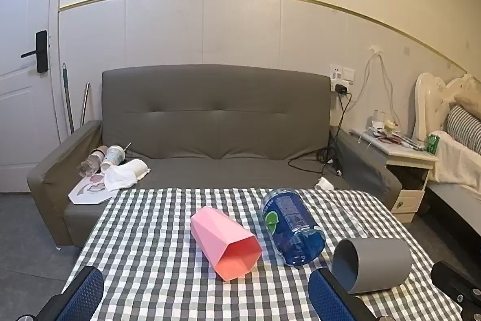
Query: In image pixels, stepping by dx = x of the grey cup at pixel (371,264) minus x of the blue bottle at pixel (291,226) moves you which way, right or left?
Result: Right.
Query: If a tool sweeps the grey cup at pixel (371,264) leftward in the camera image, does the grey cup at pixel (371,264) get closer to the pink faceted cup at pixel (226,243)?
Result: Yes.
